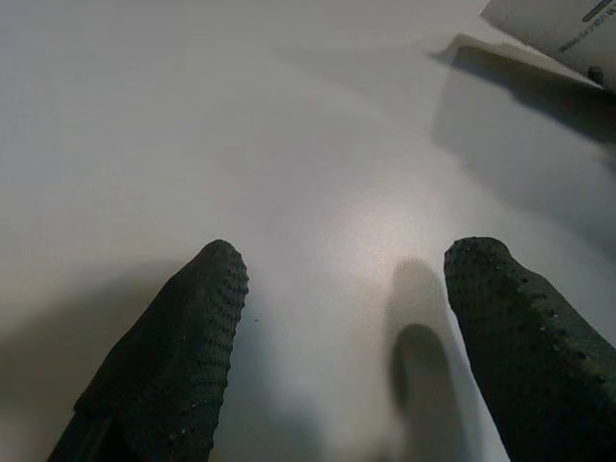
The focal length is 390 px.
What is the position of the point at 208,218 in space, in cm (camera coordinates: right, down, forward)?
(-3.4, -0.4, 12.6)

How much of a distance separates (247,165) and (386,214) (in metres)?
0.05

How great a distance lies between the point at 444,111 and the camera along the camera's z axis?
0.18 metres

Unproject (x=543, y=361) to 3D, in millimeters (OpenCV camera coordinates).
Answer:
(37, 21, 62)

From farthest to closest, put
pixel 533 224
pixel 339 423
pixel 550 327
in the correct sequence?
pixel 533 224 > pixel 339 423 > pixel 550 327

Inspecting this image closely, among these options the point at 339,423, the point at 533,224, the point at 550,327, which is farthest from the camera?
the point at 533,224

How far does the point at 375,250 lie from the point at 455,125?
3.38 inches

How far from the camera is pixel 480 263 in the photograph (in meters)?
0.08

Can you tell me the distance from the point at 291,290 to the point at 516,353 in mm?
63

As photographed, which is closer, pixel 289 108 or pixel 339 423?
pixel 339 423

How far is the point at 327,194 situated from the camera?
0.464 ft

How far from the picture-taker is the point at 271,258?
0.397 feet

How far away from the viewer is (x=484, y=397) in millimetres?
80

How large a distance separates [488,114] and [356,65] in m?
0.07

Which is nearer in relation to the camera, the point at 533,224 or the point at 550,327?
the point at 550,327

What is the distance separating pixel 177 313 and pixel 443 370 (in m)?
0.07

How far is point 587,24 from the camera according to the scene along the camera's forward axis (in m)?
0.17

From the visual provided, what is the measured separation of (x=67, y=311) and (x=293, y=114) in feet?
0.36

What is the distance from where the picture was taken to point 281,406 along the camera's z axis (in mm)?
96

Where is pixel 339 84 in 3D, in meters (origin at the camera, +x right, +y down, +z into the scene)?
(0.012, -0.068, 0.183)

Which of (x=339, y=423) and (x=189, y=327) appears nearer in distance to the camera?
(x=189, y=327)

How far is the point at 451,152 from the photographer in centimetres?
16.7

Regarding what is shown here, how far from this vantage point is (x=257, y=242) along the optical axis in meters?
0.12
